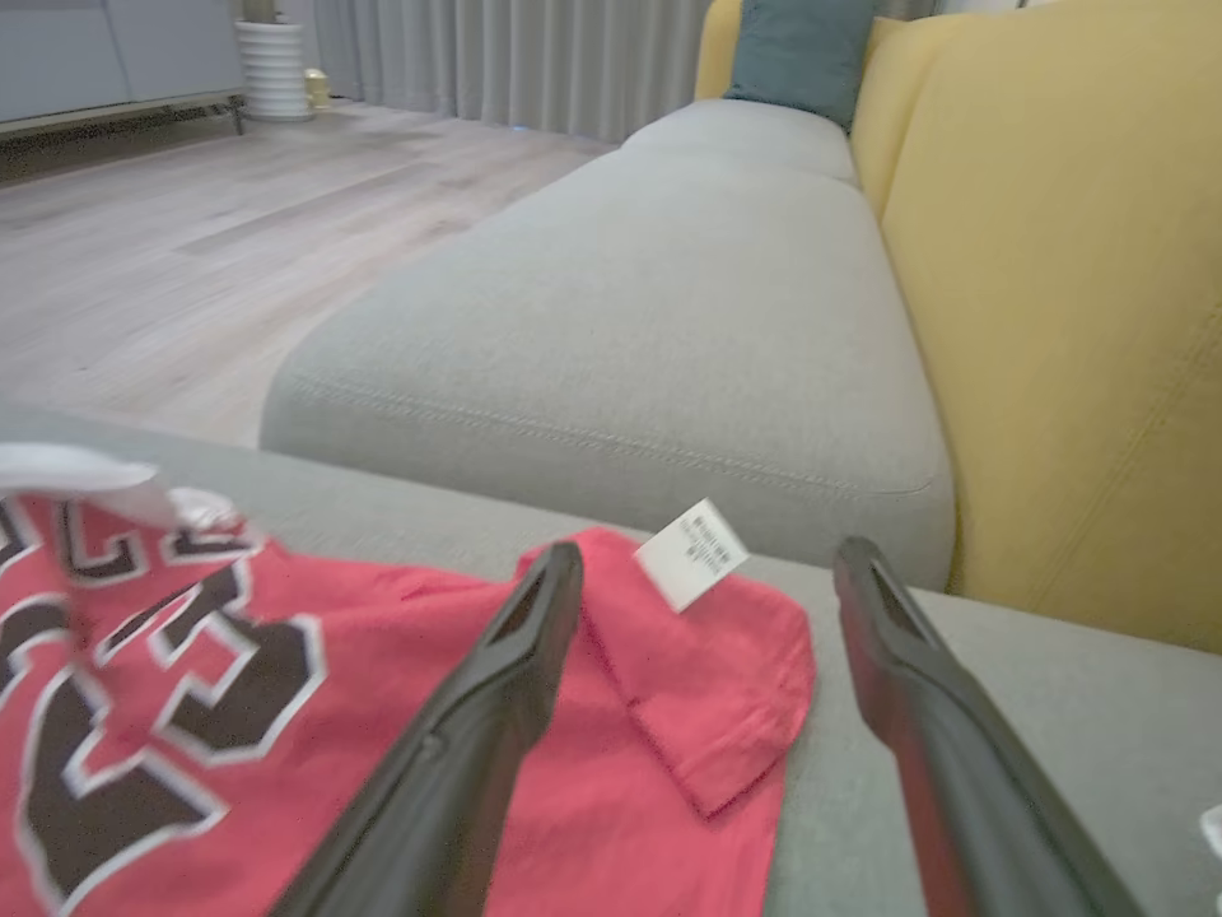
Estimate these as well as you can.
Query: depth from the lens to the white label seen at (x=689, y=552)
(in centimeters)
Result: 21.4 centimeters
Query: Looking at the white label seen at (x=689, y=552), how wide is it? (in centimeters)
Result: 3.3 centimeters
